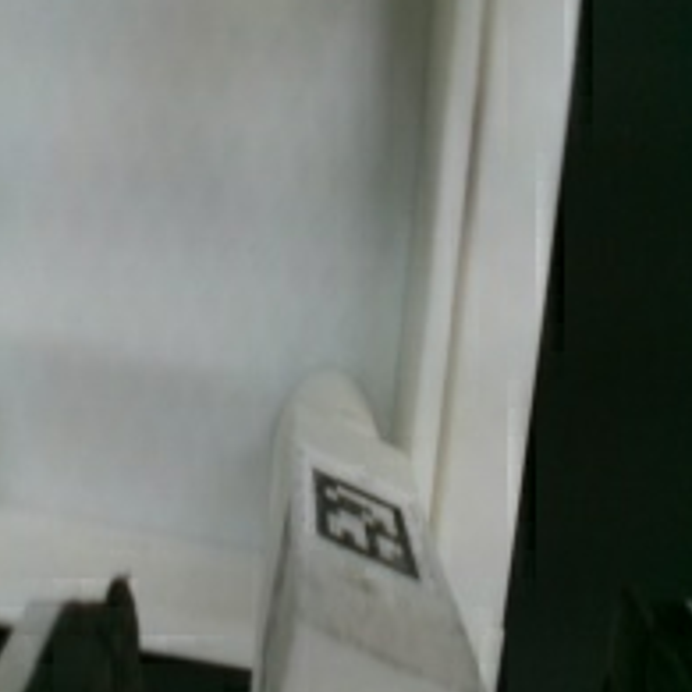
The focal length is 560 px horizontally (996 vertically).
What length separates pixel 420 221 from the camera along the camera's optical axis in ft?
0.506

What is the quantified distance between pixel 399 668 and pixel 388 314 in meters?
0.090

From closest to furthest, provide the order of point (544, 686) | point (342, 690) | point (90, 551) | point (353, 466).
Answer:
1. point (342, 690)
2. point (353, 466)
3. point (90, 551)
4. point (544, 686)

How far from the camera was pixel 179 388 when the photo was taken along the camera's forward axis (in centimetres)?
16.5

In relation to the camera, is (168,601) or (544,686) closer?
(168,601)

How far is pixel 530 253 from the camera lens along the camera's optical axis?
0.141m

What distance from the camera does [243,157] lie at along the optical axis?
0.158 meters

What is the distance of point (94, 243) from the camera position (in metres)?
0.157

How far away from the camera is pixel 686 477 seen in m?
0.184

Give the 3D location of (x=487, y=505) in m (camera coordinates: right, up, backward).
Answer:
(0.038, -0.024, -0.148)

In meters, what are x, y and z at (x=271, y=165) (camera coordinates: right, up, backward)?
(-0.021, 0.029, -0.159)

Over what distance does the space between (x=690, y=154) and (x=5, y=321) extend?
0.202m

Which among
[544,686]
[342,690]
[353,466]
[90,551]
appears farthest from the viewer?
[544,686]

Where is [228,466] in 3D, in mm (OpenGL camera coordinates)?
(-36, -21, -170)

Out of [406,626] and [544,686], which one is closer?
[406,626]

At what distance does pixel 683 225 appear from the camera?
173 mm

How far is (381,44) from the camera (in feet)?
0.517

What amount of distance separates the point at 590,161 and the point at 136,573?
147mm

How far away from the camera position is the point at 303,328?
6.55 inches

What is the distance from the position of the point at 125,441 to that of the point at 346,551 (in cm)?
9.1

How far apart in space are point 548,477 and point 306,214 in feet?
0.295

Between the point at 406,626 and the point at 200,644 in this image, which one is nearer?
the point at 406,626

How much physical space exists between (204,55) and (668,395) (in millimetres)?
154
